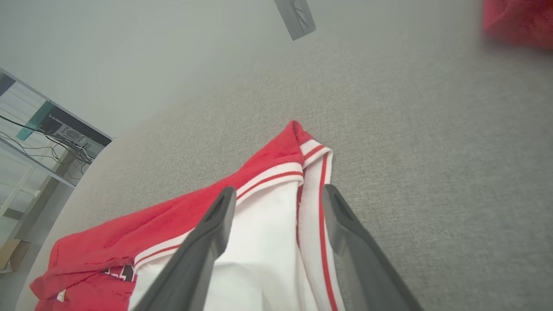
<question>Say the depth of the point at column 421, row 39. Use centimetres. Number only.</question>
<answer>18.7</answer>
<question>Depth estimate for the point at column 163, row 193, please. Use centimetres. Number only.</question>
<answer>25.1</answer>
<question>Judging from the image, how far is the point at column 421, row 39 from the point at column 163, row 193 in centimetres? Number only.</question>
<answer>30.9</answer>
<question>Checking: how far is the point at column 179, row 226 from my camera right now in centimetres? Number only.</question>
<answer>18.6</answer>
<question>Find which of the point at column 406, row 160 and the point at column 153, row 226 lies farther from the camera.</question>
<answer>point at column 153, row 226</answer>
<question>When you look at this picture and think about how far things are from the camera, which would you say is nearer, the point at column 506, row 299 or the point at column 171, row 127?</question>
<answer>point at column 506, row 299</answer>
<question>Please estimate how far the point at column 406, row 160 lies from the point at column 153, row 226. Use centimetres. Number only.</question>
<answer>21.7</answer>
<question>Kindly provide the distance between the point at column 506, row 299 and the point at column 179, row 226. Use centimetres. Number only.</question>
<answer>21.1</answer>
